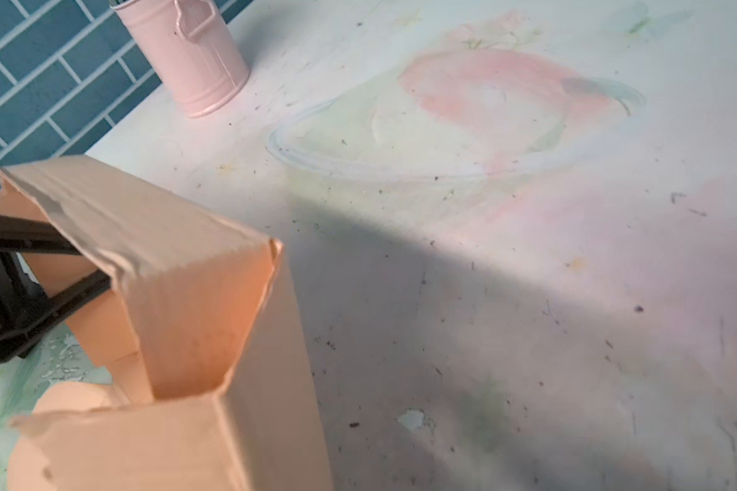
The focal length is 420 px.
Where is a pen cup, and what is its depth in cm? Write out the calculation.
Pixel: (173, 21)
Endpoints: (149, 63), (221, 14)
Apparent span = √((221 - 149)² + (63 - 14)²) = 87 px
Physical span ≈ 8.8 cm
Depth = focal length × physical span / apparent span = 420 × 8.8 / 87 = 42.5 cm
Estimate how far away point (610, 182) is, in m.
0.23
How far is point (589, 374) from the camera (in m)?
0.18
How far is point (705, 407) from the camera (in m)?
0.16
